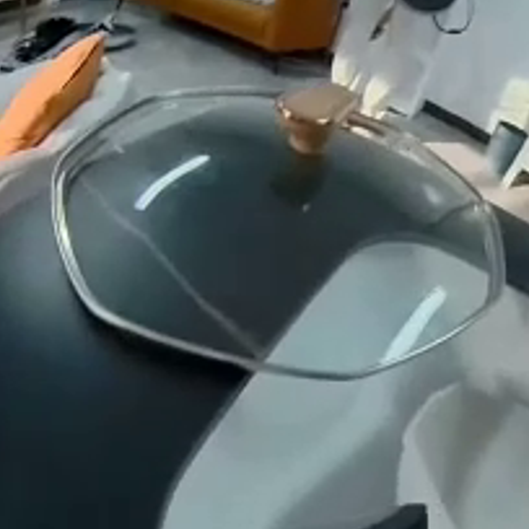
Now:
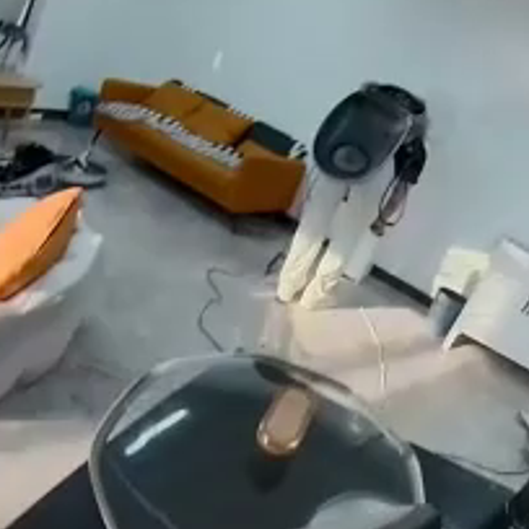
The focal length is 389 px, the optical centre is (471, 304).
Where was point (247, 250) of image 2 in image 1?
[291, 92]
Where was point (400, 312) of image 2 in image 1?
[455, 148]
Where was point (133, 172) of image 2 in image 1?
[163, 29]
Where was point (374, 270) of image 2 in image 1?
[427, 106]
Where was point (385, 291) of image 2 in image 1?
[439, 128]
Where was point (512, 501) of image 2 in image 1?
out of view
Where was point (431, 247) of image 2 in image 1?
[489, 80]
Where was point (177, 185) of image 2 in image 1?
[211, 37]
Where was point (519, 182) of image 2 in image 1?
out of view
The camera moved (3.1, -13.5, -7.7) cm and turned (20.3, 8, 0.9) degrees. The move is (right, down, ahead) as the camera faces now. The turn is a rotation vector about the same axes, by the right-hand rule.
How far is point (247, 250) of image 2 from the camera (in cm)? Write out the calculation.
In image 1: (291, 92)
Lens distortion: too large to triangulate
Estimated depth ≈ 208.4 cm
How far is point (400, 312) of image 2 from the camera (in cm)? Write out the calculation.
In image 1: (455, 148)
Lens distortion: too large to triangulate
Estimated depth ≈ 246.5 cm
